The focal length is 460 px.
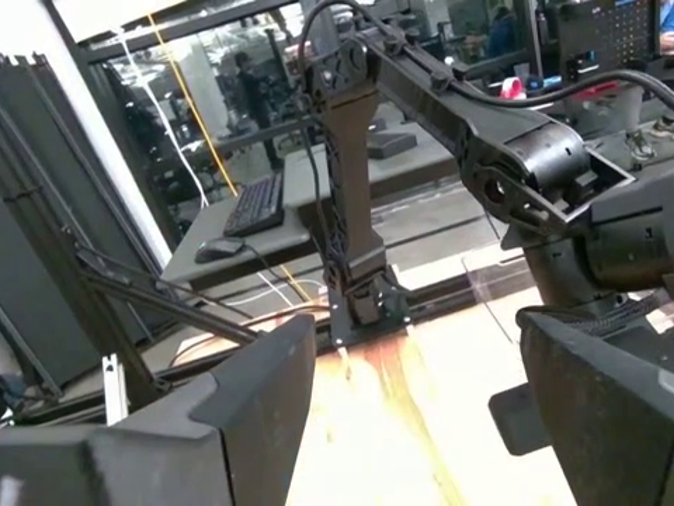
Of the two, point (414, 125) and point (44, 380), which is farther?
point (44, 380)

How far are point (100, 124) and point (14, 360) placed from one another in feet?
5.376

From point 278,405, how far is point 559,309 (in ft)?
0.749

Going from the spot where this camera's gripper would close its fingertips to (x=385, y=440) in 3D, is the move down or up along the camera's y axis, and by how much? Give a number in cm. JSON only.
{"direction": "down", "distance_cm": 19.4}

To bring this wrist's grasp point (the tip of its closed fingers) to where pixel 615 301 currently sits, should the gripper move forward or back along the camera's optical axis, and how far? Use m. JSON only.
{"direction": "forward", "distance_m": 0.140}

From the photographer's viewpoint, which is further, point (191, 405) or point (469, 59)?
point (469, 59)

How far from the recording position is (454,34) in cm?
345.4

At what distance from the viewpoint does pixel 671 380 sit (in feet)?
0.215

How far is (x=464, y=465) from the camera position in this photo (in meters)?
0.445

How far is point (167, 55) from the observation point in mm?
3463

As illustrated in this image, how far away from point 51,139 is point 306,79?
9.907ft

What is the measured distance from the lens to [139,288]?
652mm

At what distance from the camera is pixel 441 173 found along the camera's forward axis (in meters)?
1.011

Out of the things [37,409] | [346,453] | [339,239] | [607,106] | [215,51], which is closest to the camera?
[346,453]

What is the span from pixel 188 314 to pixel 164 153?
3353mm

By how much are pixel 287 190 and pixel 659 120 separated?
306.5 centimetres

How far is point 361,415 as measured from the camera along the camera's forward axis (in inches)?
21.98

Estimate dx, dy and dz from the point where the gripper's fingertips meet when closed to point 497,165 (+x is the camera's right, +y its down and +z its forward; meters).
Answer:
(0.088, -0.078, 0.190)

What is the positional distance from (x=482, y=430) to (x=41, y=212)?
1.941ft

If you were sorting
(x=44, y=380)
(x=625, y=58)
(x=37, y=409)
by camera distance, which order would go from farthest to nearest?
(x=44, y=380)
(x=625, y=58)
(x=37, y=409)

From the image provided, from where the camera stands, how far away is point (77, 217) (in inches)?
116.04

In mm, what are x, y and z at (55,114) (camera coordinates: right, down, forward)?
(-1746, -863, 2983)

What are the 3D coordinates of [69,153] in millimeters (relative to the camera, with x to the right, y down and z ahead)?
(-1678, -625, 3012)

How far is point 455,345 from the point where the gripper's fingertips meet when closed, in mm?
540

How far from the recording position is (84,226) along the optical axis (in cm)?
296.6

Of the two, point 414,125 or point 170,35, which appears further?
point 170,35

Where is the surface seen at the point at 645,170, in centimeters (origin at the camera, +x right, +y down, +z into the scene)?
(214.6, -57.2, 294.1)
